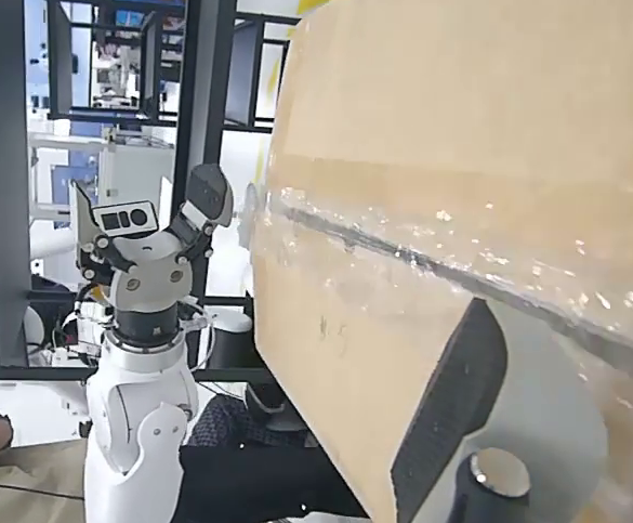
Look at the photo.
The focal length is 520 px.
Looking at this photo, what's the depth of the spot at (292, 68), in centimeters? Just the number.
36
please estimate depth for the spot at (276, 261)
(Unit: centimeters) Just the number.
37
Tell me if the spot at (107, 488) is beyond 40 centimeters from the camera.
Yes
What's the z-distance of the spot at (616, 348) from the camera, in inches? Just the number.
5
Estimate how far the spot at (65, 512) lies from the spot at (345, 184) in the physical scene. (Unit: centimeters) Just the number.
79
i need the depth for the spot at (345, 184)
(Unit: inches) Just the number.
11
